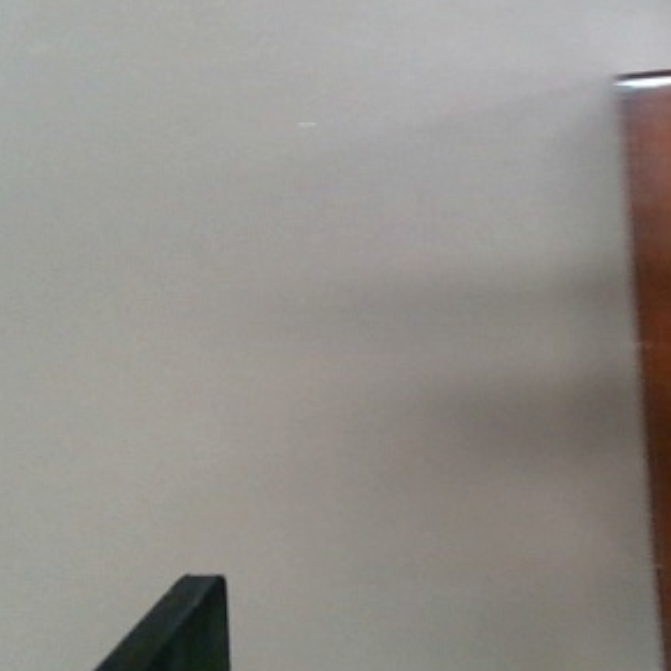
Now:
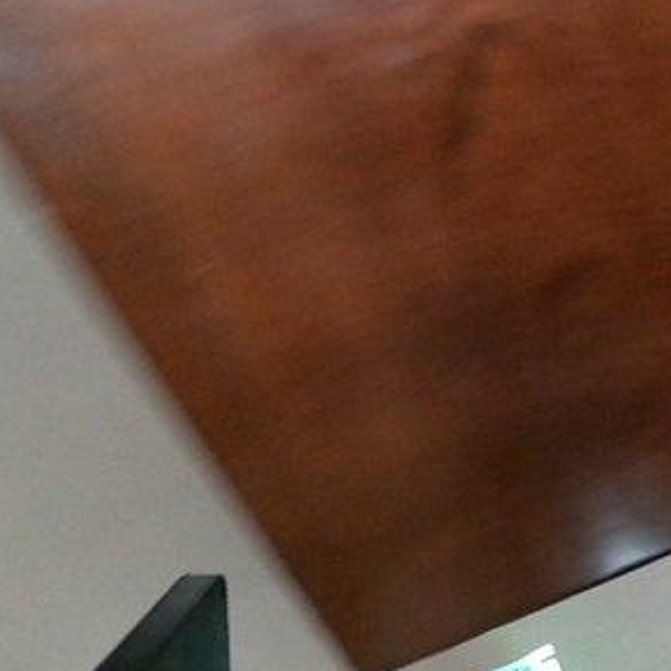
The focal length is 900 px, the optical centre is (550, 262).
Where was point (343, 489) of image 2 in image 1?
out of view
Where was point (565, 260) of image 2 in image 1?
out of view
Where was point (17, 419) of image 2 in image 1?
[374, 456]
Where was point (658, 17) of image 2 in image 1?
out of view
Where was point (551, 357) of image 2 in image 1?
out of view
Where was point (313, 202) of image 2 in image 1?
out of view
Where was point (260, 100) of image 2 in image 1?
out of view
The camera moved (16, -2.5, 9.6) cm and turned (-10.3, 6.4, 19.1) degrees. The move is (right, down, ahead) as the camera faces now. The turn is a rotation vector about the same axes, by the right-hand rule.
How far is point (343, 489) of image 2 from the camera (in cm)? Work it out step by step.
In image 1: out of view, so can't triangulate
Depth by eye ≈ 33.9 cm
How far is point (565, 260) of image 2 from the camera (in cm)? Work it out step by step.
In image 1: out of view, so can't triangulate
Depth by eye ≈ 32.0 cm
